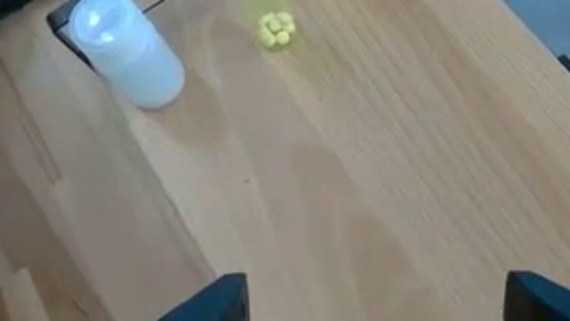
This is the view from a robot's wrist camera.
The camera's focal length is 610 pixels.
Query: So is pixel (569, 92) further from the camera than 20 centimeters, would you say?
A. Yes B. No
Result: A
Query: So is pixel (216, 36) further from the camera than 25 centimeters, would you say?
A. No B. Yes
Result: B
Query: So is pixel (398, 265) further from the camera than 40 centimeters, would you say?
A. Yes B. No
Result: B
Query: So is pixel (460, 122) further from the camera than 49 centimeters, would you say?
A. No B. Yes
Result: A
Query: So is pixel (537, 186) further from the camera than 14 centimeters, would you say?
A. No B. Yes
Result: B
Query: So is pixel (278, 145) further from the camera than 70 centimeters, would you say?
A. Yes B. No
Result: B
